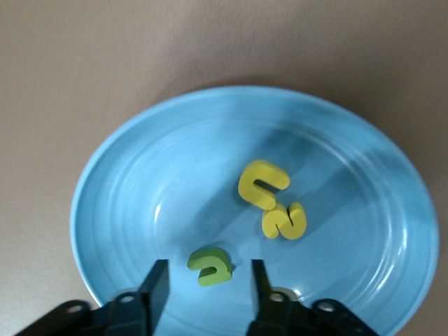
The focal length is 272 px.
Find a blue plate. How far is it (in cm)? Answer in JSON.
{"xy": [126, 189], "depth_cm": 15.2}
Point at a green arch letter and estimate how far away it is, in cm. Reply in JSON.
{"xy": [210, 266], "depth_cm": 17.2}
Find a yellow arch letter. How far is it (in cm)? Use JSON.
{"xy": [250, 184], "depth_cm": 13.9}
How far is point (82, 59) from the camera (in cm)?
13.7
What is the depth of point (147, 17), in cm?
12.6
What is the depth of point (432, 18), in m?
0.115
